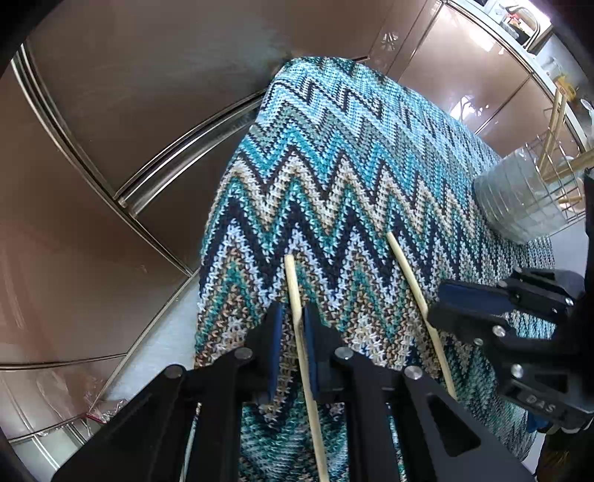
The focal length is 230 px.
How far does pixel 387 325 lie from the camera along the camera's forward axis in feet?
0.430

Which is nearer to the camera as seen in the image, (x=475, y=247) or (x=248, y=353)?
(x=248, y=353)

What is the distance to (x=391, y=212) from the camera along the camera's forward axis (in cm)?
16.0

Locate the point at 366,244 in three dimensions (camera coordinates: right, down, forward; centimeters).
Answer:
(4.8, -0.3, 14.7)

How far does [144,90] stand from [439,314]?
25.8cm

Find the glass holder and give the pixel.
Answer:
(520, 197)

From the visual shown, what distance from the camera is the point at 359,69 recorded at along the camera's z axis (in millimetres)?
219

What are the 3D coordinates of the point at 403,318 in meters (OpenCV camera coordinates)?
(0.073, 0.046, 0.134)

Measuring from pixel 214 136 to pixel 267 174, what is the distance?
0.135 m

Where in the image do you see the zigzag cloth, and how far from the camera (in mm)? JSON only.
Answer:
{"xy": [334, 167], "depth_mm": 158}

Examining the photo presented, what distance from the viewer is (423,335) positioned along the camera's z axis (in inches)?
5.24

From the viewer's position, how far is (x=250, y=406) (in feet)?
0.321

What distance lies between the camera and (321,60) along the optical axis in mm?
219

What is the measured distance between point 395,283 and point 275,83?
0.221 m

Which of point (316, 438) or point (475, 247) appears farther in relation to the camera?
point (475, 247)

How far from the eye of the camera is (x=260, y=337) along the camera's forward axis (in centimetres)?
9.4

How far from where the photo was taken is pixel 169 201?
0.239m

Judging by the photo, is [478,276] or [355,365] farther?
[478,276]

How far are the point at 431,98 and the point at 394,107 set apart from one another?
3.012 feet
